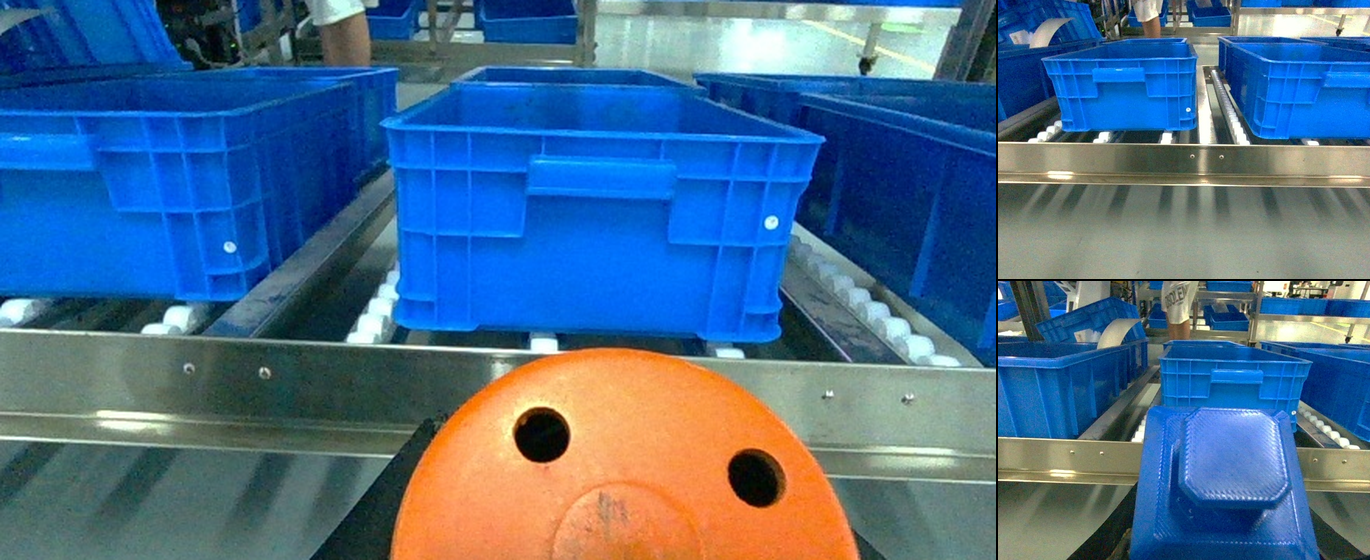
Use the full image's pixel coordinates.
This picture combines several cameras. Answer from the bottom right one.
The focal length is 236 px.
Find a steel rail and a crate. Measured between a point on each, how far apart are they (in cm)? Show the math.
Steel rail: at (1068, 458), depth ≈ 46.6 cm
Crate: at (1230, 385), depth ≈ 48.8 cm
Gap across the image ≈ 35.8 cm
Depth gap = 48.8 - 46.6 = 2.2 cm
Distance = √(gap across the image² + depth gap²) = √(35.8² + 2.2²) = 35.9 cm
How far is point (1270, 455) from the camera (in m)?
0.064
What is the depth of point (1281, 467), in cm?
6.2
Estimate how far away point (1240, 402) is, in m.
0.506
